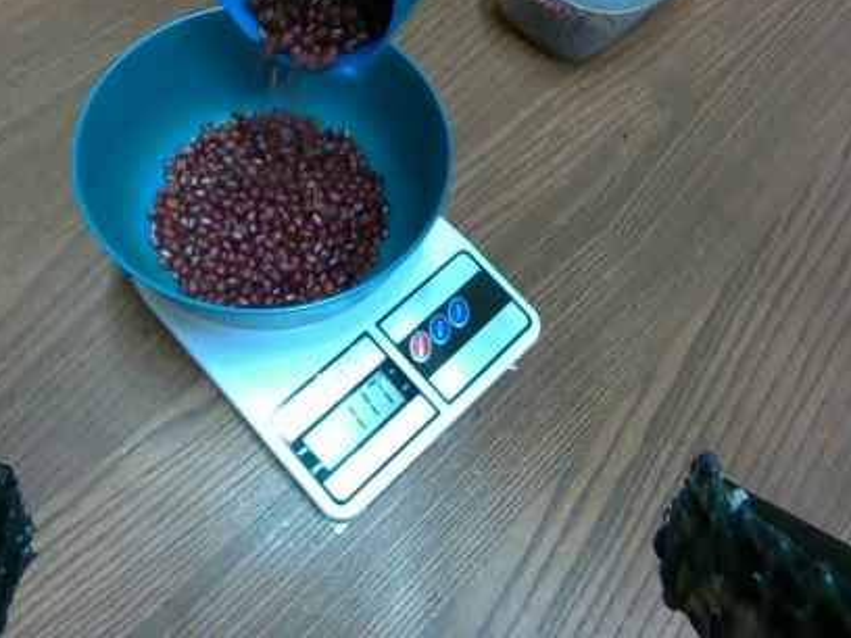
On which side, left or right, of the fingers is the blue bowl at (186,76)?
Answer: left
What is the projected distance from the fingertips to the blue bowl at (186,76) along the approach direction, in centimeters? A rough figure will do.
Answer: 28
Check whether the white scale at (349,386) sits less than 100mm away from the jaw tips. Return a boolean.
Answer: false
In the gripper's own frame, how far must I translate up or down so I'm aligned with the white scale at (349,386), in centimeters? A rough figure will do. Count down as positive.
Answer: 13
